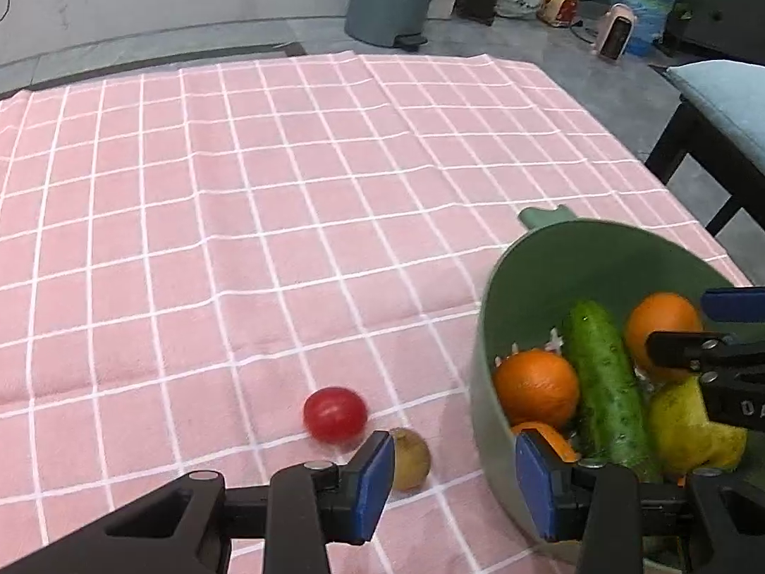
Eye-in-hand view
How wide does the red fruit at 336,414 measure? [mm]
about 31 millimeters

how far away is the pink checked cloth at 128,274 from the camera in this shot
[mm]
about 275 millimeters

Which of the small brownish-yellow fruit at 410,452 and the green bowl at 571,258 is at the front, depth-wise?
the small brownish-yellow fruit

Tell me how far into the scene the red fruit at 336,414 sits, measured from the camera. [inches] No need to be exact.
about 9 inches

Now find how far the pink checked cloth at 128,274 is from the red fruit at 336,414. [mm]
about 164 millimeters

